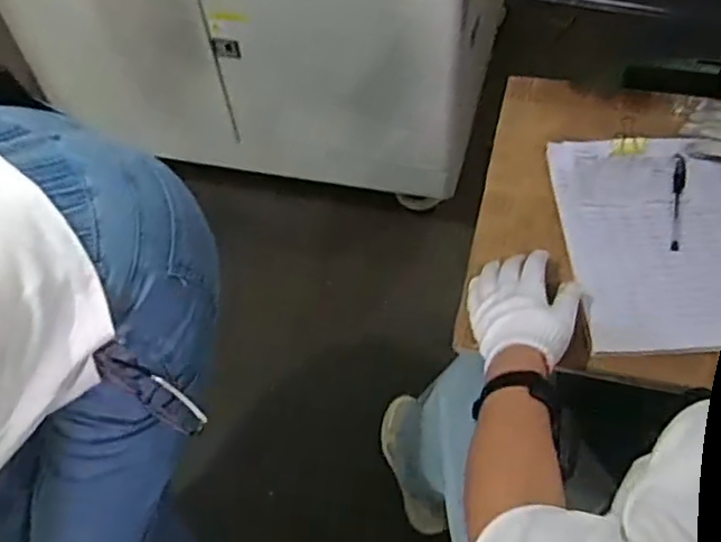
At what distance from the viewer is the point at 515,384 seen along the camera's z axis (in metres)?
0.577

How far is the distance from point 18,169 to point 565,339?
0.490 m

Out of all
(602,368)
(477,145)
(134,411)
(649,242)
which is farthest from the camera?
(477,145)

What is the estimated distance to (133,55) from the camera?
128.1cm

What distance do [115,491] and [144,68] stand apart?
92.4 cm

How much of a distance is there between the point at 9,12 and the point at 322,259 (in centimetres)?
78.8

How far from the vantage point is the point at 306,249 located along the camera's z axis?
1.529 metres

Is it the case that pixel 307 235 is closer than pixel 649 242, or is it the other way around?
pixel 649 242

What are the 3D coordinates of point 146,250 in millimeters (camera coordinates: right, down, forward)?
(-180, -17, 561)

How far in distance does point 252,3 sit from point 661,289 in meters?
0.879

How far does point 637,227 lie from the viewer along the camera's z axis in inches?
30.26

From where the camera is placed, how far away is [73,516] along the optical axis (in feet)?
2.080

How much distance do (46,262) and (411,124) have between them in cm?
99.0

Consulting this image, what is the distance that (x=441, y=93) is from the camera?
131.8 cm

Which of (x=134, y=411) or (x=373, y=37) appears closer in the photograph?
(x=134, y=411)

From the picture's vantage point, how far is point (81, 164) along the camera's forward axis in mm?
569

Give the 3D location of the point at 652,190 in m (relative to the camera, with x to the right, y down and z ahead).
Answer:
(0.347, -0.095, 0.794)

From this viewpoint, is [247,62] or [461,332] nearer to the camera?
[461,332]

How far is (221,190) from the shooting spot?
1.520 m

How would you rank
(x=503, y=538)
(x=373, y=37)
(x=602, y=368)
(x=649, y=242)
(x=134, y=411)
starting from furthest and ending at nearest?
(x=373, y=37), (x=649, y=242), (x=602, y=368), (x=134, y=411), (x=503, y=538)

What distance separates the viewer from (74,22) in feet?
4.031

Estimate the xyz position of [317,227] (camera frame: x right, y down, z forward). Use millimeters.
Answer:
(-99, -99, 1540)

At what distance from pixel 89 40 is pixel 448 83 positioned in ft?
2.247
